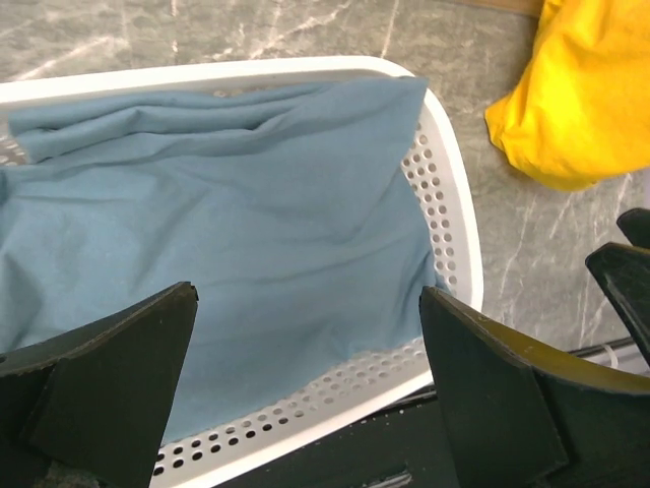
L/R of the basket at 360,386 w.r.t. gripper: right
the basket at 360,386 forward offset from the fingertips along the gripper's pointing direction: 2.5 centimeters
